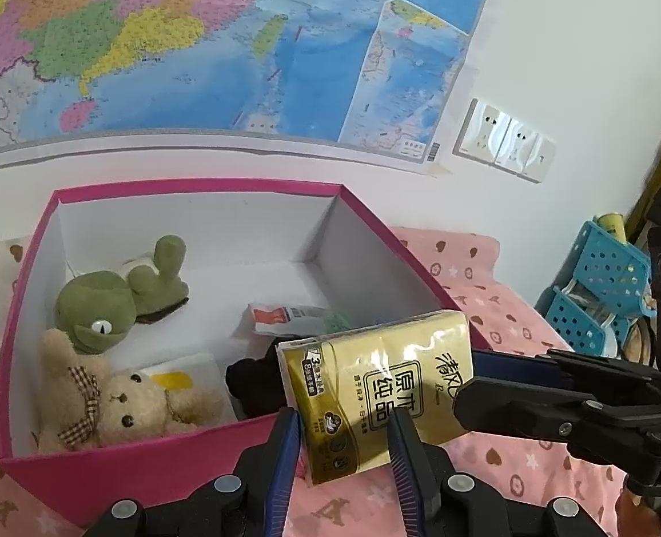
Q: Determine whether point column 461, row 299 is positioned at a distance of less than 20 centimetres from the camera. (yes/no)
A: no
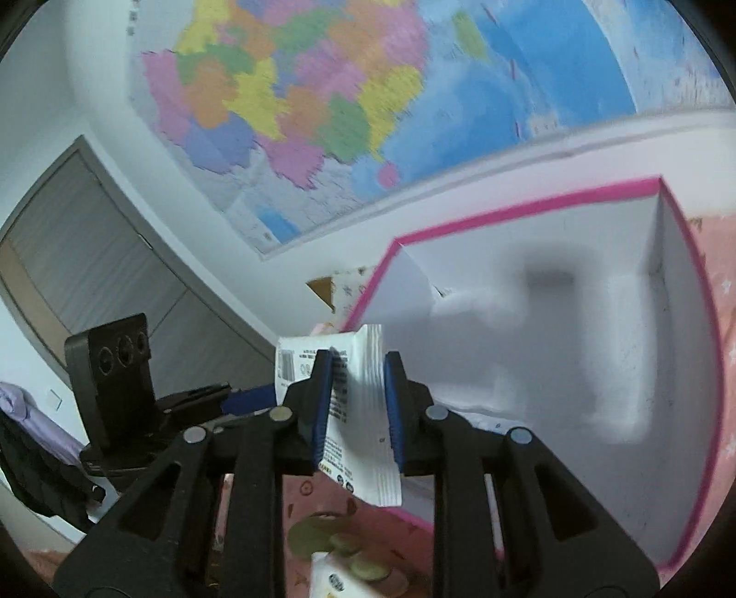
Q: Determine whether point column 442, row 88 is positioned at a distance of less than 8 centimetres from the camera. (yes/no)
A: no
